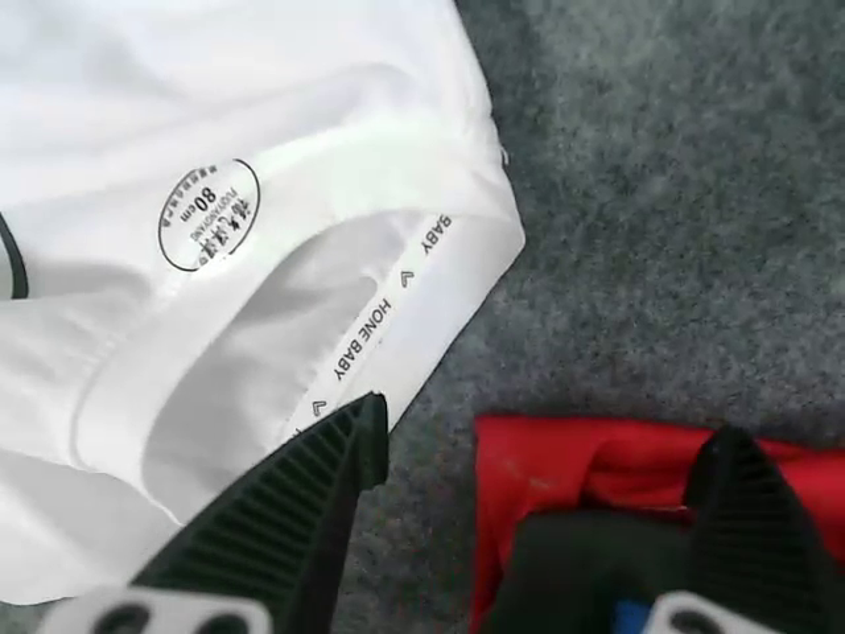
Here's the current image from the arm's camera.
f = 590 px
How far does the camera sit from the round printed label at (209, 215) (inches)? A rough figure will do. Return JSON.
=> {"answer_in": 6}
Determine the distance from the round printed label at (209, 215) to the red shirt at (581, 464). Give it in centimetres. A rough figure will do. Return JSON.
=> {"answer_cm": 13}
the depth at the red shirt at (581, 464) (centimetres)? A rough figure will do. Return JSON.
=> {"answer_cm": 18}
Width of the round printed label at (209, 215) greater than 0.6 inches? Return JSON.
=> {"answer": true}
